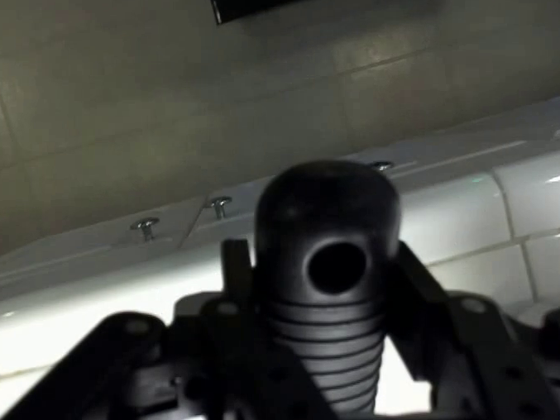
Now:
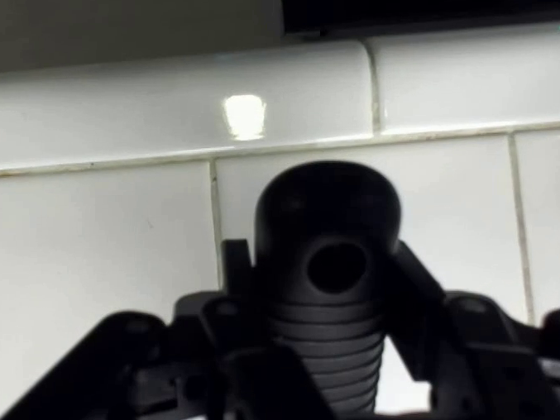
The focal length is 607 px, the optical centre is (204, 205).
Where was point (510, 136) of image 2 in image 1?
hidden
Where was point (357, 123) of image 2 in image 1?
hidden
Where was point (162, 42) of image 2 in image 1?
[110, 44]
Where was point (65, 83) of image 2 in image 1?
[44, 307]
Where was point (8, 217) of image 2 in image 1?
hidden
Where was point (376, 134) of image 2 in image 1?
hidden
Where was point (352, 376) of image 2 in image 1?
moved
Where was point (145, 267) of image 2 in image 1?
hidden
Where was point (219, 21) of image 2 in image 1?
[159, 14]
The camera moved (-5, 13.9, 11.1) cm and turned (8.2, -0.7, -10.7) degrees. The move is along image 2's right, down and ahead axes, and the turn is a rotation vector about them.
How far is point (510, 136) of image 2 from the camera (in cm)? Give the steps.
Same point in image 1: hidden, so can't triangulate
Depth ~ 22.5 cm
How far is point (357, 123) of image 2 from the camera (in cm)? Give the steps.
Same point in image 1: hidden, so can't triangulate
Depth ~ 22.7 cm
